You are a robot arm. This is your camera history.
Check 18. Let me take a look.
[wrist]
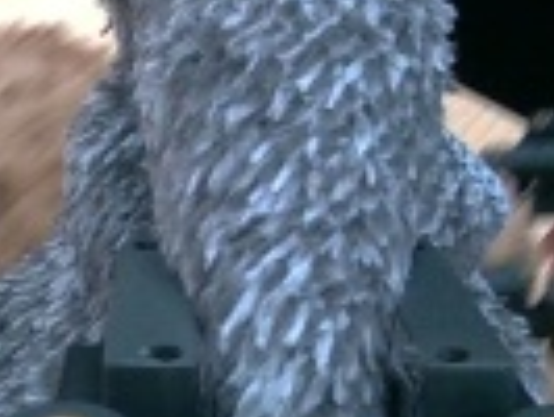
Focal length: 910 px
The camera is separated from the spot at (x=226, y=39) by 10.2 cm.
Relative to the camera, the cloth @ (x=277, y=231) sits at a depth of 9.3 cm.
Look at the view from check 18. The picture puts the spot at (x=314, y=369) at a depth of 8.6 cm.
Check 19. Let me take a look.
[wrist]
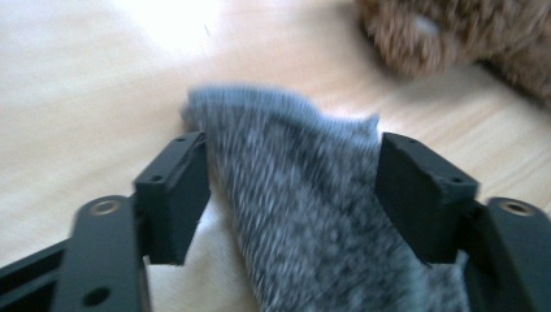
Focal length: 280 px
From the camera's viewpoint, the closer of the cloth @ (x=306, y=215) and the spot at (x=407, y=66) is the cloth @ (x=306, y=215).
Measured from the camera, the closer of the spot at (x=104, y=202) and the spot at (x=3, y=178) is the spot at (x=104, y=202).
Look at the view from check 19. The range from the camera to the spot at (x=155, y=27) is 20.1 cm.
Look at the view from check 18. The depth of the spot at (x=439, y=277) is 10.0 cm.
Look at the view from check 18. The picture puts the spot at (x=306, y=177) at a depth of 9.5 cm.
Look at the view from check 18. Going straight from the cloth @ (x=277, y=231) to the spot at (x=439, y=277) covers 2.0 cm.
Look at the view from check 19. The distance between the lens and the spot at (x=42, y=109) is 15.4 cm.
